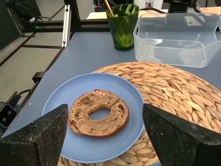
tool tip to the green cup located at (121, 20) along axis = 33 cm
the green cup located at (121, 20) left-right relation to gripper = Right
